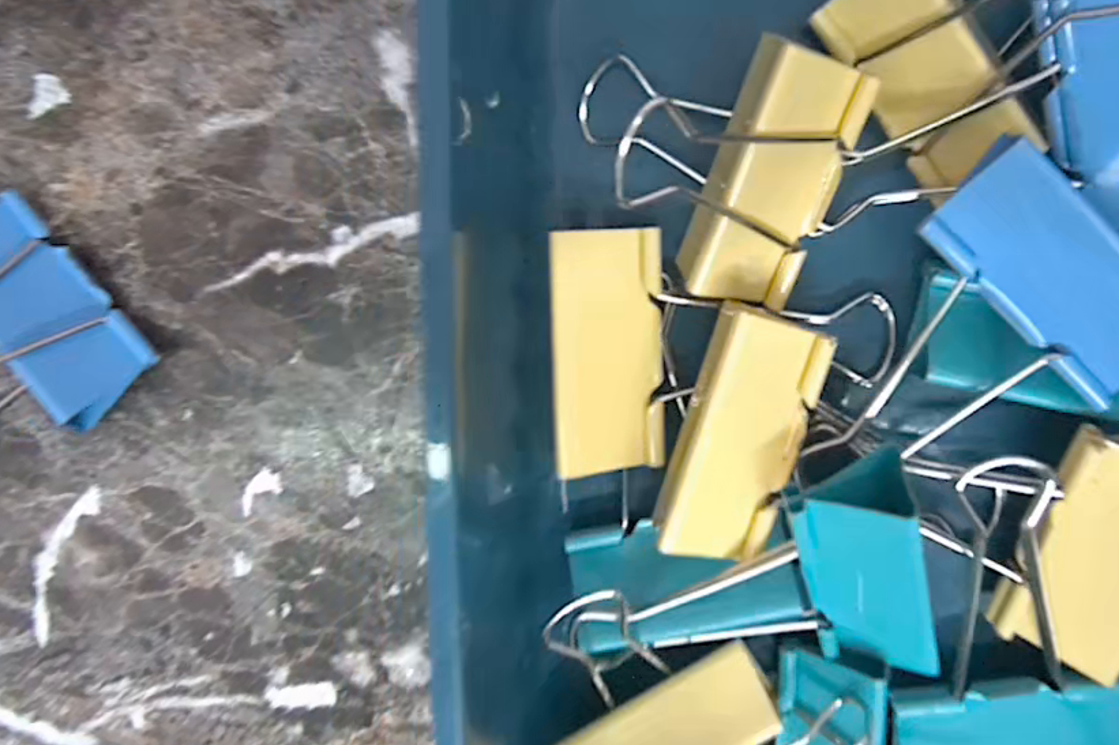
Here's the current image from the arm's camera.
true length of the yellow binder clip @ column 765, row 356	5.1 centimetres
the yellow binder clip @ column 765, row 356 span across	2.6 centimetres
